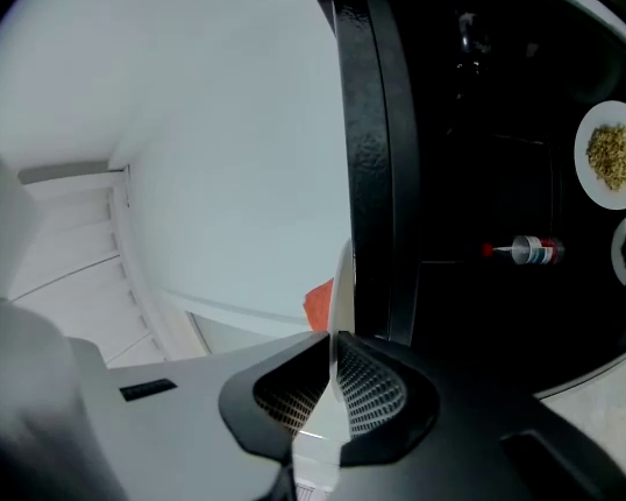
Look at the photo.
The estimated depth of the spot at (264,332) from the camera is 30 inches.
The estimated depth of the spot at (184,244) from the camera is 32 inches.
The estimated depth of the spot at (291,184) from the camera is 20 inches.
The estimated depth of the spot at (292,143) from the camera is 18 inches.
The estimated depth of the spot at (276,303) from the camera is 27 inches.
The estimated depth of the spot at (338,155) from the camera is 17 inches.
